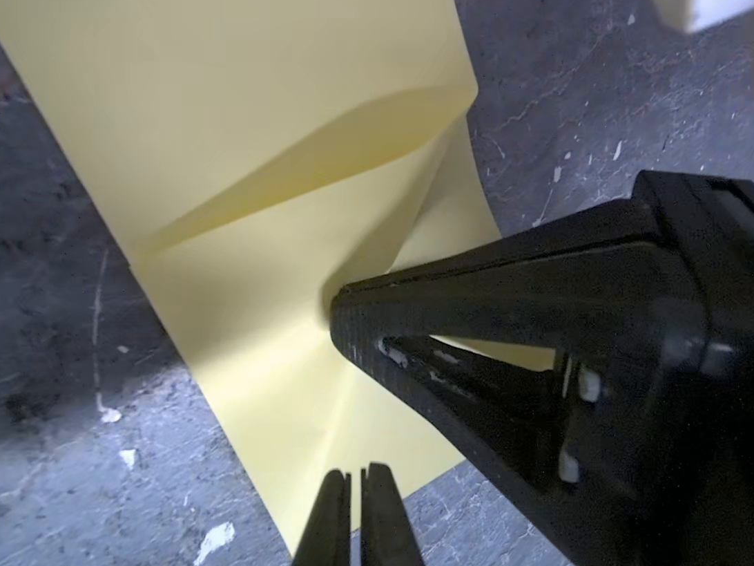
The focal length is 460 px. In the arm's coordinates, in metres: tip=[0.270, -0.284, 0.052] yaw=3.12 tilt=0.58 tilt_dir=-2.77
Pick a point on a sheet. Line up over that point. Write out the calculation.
Sheet: at (198, 21)
Spot straight below the gripper: (274, 398)
Offset right in the image: about -0.015 m
Offset up in the image: about 0.089 m
Image right, in the arm's axes = (cos(yaw), sin(yaw)) = (cos(3.12), sin(3.12)) = (-1.000, 0.022)
Image up, in the arm's axes = (-sin(yaw), cos(yaw)) = (-0.022, -1.000)
Move = offset right * image right + offset up * image up = -0.015 * (-1.000, 0.022) + 0.089 * (-0.022, -1.000) = (0.013, -0.089) m
Target = tip + move = (0.270, -0.284) + (0.013, -0.089) = (0.283, -0.373) m
Distance to move = sqrt(0.013^2 + (-0.089)^2) = 0.090 m
Lined up already (within 0.02 m)? 0.090 >= 0.02, so no
